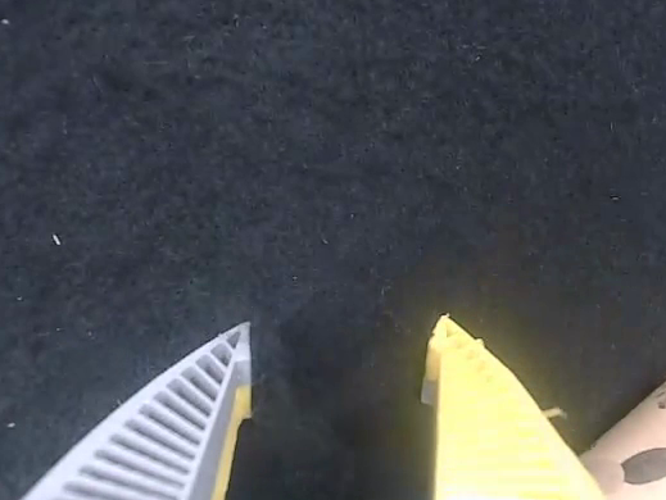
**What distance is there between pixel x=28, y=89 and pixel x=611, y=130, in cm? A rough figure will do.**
Somewhere around 17 centimetres.

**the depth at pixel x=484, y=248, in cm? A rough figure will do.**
It's about 17 centimetres away.

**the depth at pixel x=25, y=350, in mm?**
The depth is 132 millimetres.

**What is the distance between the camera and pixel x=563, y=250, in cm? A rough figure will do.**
About 18 centimetres.

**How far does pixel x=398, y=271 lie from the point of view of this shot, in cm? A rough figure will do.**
It's roughly 16 centimetres from the lens.

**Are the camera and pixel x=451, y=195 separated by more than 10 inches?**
No

